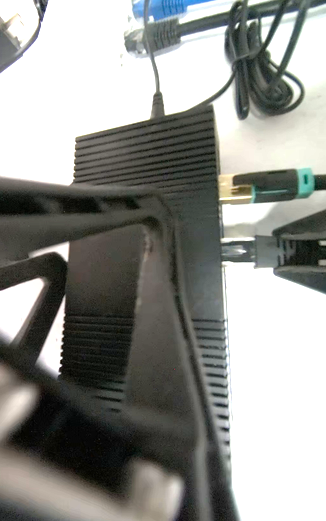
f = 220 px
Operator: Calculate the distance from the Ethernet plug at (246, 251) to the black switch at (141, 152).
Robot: ~6.3 centimeters
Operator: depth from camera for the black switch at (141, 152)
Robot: ~9.9 centimeters
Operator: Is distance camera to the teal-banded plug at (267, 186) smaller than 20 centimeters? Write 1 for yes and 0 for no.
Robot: 1
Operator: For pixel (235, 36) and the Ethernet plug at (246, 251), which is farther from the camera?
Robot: Pixel (235, 36)
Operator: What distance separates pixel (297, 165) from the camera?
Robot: ~11.0 centimeters
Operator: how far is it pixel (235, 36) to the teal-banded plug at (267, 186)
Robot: ~10.0 centimeters
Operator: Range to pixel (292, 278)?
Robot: ~8.0 centimeters
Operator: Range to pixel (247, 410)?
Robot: ~9.8 centimeters
